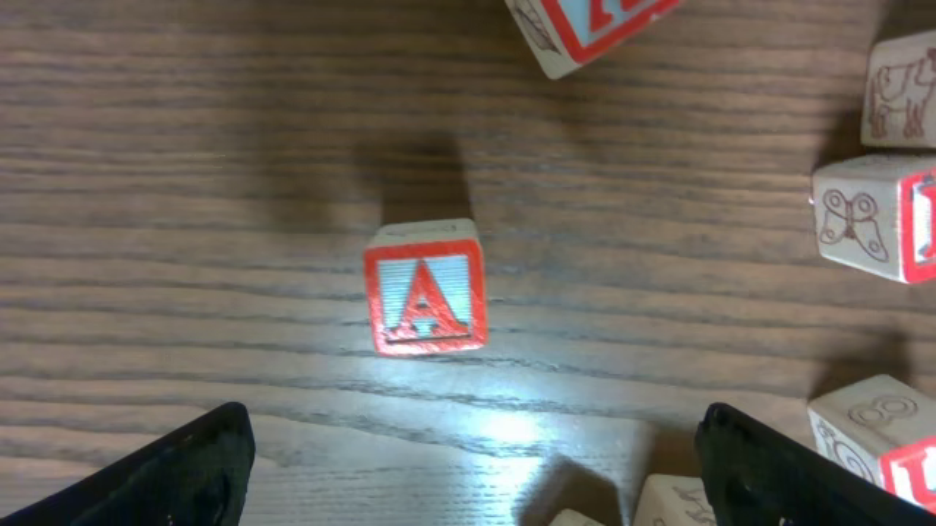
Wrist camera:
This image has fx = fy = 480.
Mirror this picture across its horizontal midline: is the cube at [872, 190] now left or right of centre?
a) left
b) right
b) right

If this photo were printed on thin paper and held up to a light, would the block at [424, 260] look to the right or left of the cube at [872, 190] when seen from the back?
a) left
b) right
b) right

